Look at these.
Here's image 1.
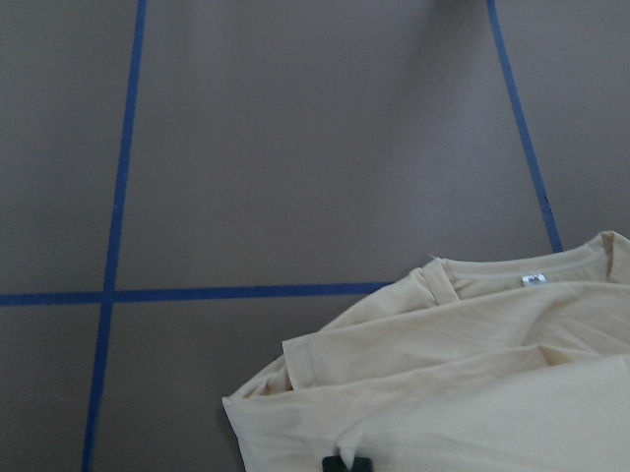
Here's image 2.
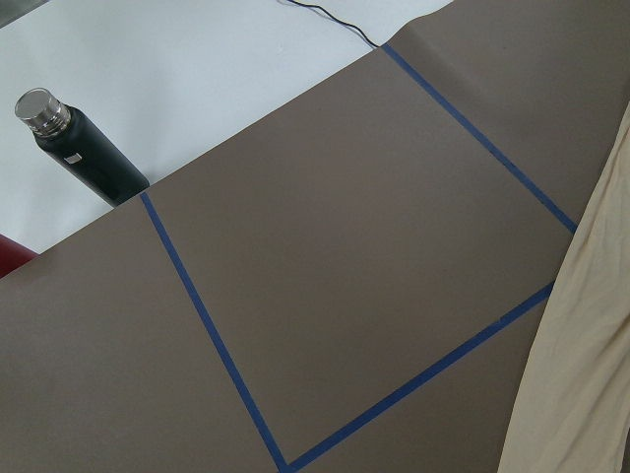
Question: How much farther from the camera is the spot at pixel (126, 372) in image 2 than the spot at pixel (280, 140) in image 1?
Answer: 7.7 cm

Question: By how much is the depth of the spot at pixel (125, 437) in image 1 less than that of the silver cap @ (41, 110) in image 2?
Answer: 21.0 cm

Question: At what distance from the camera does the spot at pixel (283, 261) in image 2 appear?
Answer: 55.2 cm

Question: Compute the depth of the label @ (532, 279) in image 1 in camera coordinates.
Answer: 40.0 cm

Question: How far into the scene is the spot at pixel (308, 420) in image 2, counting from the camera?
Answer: 47.5 cm

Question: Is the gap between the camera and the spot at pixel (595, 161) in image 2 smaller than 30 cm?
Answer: No

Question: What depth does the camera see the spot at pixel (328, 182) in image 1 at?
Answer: 43.6 cm

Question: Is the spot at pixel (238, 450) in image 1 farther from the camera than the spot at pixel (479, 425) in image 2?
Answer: No

